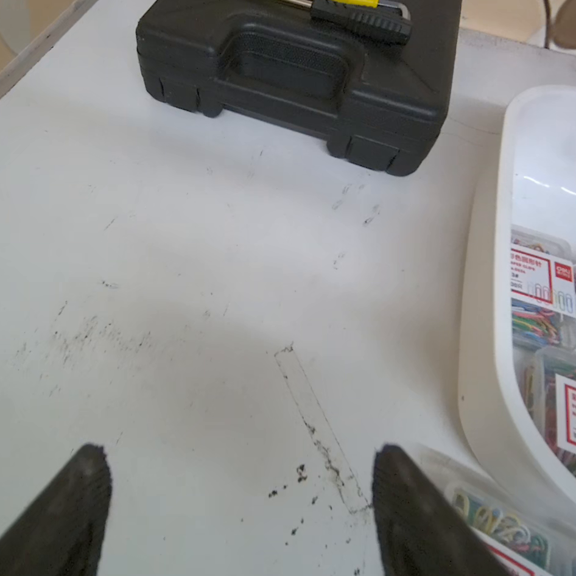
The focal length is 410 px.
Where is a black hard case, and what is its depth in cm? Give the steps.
Position in the image: (238, 51)
Opposite edges: (148, 10), (450, 82)
Apparent span = √((450 - 148)² + (82 - 10)²) = 310 px
Real span ≈ 22.3 cm
Depth = focal length · real span / apparent span = 410 · 22.3 / 310 = 29.5 cm
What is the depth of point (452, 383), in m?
0.237
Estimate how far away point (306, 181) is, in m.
0.311
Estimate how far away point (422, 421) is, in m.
0.225
